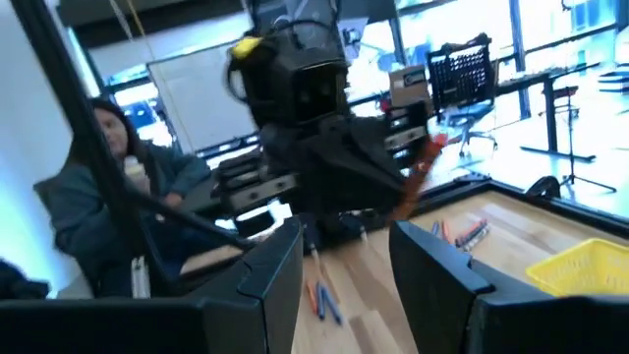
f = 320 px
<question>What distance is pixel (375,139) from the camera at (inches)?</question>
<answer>about 9.0 inches</answer>
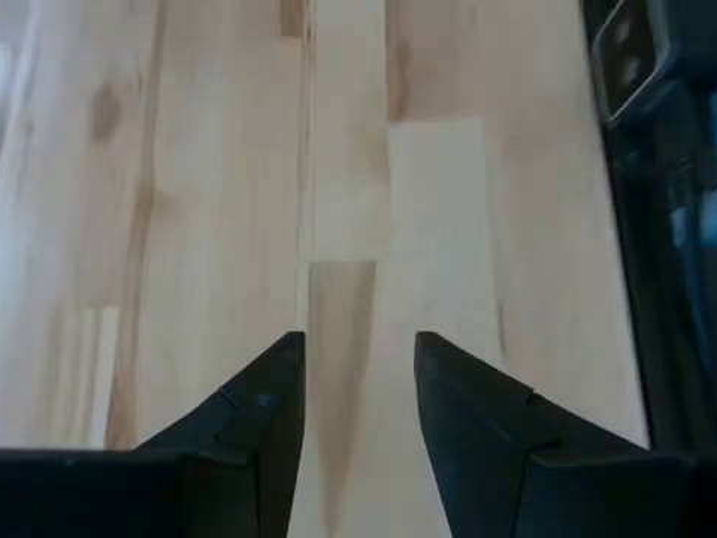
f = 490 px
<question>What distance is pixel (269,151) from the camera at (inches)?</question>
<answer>about 9.5 inches</answer>
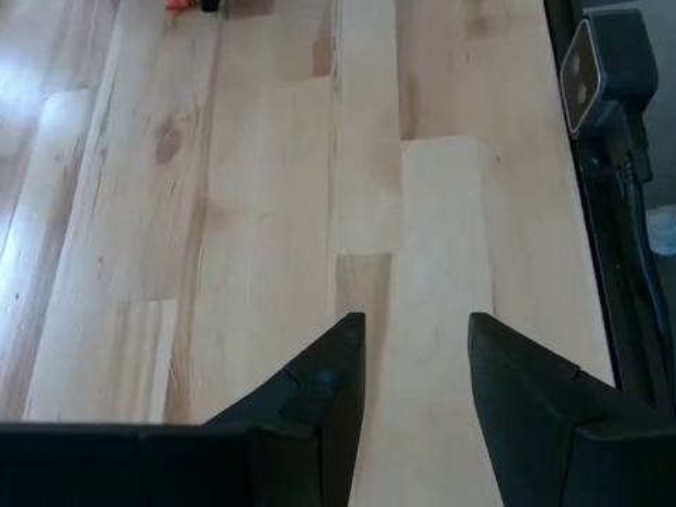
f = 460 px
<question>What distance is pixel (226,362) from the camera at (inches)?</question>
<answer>about 9.9 inches</answer>
